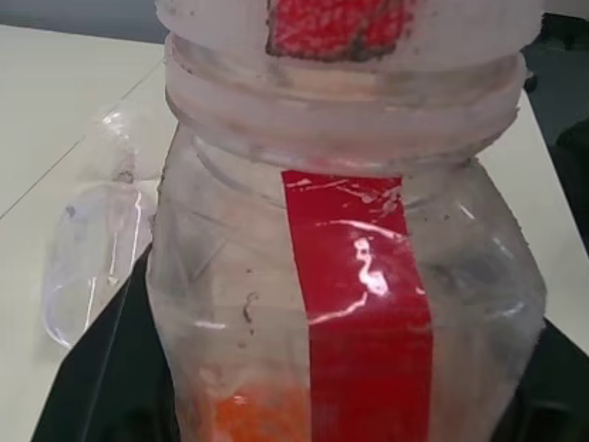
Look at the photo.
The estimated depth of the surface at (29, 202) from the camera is 39 centimeters.
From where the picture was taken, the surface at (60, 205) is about 39 centimeters away.
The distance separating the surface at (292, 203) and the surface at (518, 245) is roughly 3 centimeters.
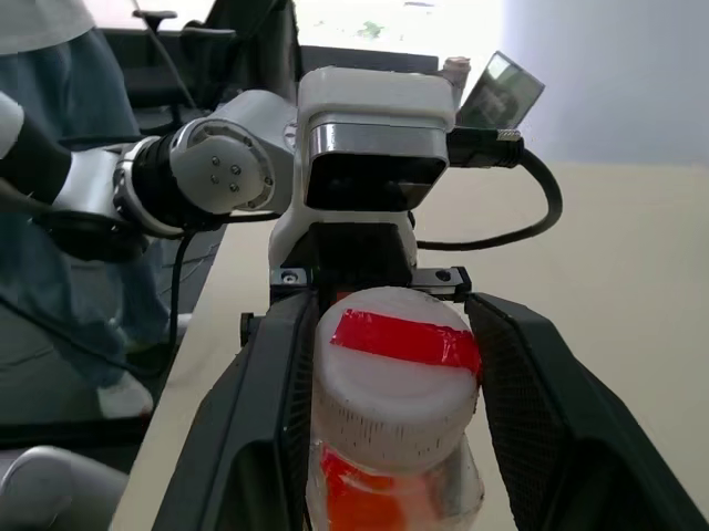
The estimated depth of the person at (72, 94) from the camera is 83 centimeters.
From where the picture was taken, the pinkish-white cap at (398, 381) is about 9 centimeters away.
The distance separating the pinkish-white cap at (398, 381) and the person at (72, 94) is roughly 99 centimeters.
